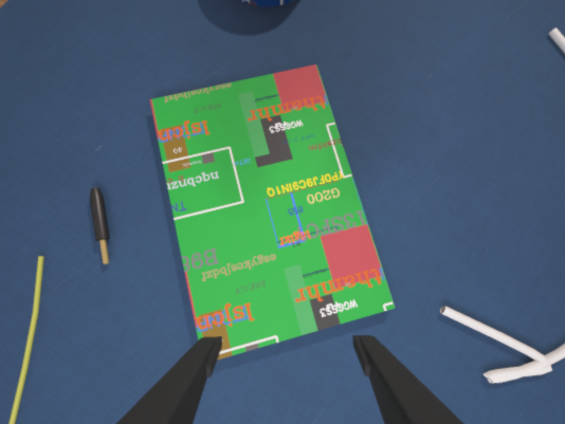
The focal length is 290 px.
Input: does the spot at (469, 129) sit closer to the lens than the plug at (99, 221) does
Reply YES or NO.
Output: NO
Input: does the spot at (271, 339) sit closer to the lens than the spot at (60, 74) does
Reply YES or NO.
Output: YES
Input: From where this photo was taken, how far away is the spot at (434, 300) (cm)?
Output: around 21.5 centimetres
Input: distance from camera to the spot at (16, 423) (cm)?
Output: around 19.2 centimetres
